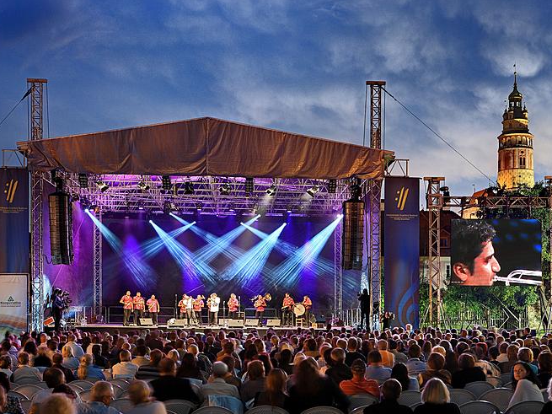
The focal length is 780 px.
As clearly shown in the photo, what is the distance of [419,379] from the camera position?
8769 millimetres

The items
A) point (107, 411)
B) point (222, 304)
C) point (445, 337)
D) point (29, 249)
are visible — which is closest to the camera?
point (107, 411)

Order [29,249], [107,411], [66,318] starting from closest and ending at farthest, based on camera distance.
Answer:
1. [107,411]
2. [29,249]
3. [66,318]

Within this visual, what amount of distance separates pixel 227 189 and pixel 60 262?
244 inches

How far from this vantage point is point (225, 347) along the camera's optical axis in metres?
10.5

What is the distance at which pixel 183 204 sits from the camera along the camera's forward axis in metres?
33.0

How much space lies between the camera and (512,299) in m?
35.3

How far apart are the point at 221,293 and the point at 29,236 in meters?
12.0

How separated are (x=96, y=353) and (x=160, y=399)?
4512mm

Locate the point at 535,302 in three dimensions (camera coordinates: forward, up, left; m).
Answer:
(35.23, -4.32, -11.78)

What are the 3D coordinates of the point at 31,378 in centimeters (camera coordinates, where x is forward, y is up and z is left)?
(880, -193, 276)

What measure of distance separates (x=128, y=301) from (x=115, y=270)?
3.76 m

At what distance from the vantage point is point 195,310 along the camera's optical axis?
3041cm

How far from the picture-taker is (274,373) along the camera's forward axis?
7074 millimetres

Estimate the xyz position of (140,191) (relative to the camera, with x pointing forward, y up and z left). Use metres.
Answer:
(30.52, 0.59, 5.32)

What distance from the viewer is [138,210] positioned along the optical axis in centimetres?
3335

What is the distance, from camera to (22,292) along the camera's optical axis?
20672 mm

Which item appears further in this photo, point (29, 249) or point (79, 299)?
point (79, 299)

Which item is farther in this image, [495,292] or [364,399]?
[495,292]

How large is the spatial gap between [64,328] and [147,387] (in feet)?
65.1

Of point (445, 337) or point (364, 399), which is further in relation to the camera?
point (445, 337)

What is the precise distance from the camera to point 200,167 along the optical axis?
2247 cm

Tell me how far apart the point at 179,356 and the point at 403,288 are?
44.3 feet
